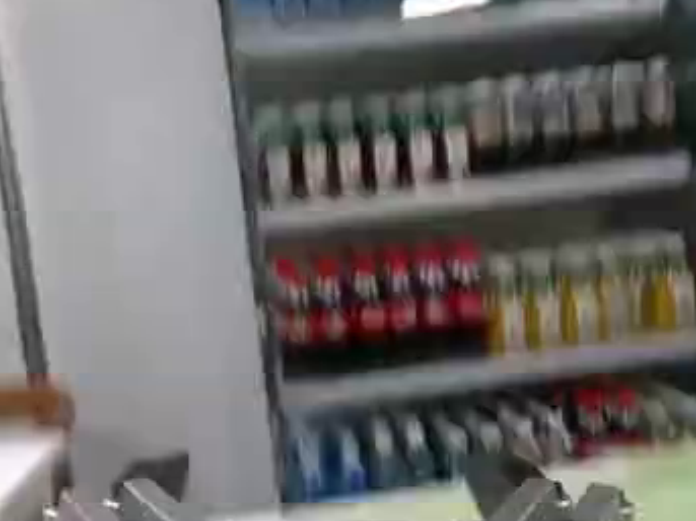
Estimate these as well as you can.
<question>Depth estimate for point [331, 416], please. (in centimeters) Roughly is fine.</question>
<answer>154</answer>
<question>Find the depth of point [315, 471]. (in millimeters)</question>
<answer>1332</answer>
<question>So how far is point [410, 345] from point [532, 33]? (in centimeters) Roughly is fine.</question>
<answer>70</answer>
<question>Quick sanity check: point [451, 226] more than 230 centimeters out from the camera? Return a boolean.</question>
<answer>False</answer>
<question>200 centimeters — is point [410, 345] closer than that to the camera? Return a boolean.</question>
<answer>True</answer>
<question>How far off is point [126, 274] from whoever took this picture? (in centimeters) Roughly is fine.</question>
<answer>183</answer>
